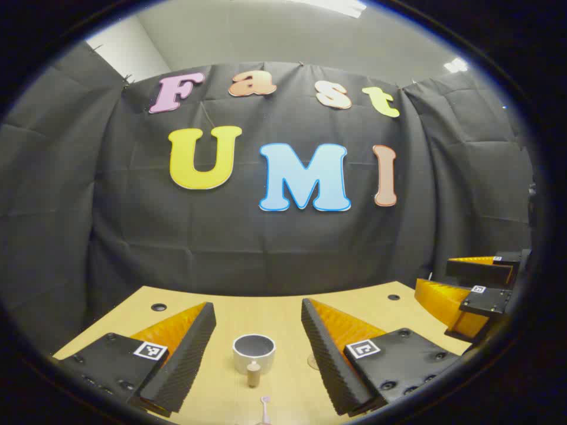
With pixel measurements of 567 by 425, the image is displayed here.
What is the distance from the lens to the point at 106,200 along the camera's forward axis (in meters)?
0.586

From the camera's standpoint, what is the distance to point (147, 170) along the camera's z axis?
627 millimetres

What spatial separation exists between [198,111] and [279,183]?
0.512m

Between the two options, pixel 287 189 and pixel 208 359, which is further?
pixel 287 189

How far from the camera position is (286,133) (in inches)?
27.41

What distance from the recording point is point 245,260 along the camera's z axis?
685 millimetres

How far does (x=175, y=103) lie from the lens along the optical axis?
2.038 feet

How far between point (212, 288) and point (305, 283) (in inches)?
14.71

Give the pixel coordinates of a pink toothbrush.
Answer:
(264, 401)

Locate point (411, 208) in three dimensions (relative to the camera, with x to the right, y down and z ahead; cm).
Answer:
(54.7, -2.4, 66.6)

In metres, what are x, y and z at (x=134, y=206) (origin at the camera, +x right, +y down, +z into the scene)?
(-0.621, -0.037, 0.616)

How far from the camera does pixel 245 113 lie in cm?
67.3

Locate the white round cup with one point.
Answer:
(254, 352)

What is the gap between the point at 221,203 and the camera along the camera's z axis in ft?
2.225

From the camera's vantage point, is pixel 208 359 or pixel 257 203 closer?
pixel 208 359

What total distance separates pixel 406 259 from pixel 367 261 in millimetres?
176

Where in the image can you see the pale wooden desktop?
(283,307)

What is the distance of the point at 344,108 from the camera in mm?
718

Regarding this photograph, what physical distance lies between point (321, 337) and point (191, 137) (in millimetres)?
813
